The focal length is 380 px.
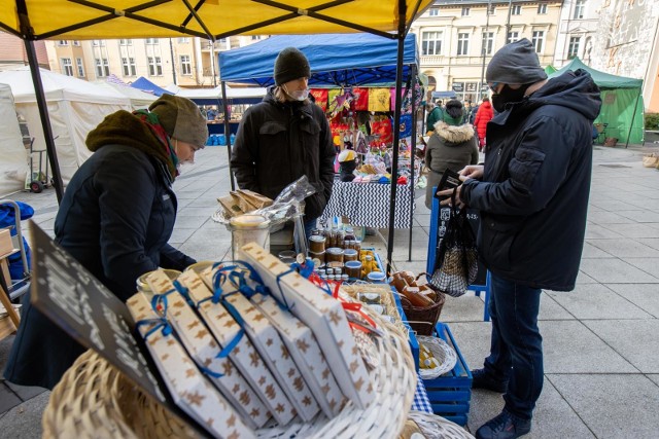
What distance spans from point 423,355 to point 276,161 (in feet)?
5.81

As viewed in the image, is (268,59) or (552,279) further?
(268,59)

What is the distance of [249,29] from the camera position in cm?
312

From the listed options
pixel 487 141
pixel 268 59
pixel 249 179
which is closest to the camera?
pixel 487 141

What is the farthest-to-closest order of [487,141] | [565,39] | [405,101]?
[565,39], [405,101], [487,141]

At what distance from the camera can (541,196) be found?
1753 millimetres

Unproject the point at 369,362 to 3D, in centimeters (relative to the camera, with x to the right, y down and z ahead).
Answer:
(9, 33, 89)

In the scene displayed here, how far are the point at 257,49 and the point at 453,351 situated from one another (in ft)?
15.6

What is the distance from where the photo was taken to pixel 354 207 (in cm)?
520

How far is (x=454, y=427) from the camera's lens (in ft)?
4.85

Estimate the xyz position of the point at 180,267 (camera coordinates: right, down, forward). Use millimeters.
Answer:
(-738, 240, 1885)

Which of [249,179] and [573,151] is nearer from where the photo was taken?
[573,151]

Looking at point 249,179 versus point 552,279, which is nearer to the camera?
point 552,279

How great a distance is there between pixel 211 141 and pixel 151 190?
73.0 ft

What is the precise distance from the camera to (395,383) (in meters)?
0.86

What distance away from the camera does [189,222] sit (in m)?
6.69

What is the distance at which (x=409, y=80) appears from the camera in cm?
606

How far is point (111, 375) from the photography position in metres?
0.80

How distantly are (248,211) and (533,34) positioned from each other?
48.2 metres

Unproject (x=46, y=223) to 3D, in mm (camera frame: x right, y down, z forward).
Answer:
(-4905, 71, 6598)

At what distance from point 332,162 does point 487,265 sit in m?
1.64

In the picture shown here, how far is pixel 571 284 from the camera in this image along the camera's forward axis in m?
1.94

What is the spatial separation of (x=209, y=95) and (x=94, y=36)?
19.1 m
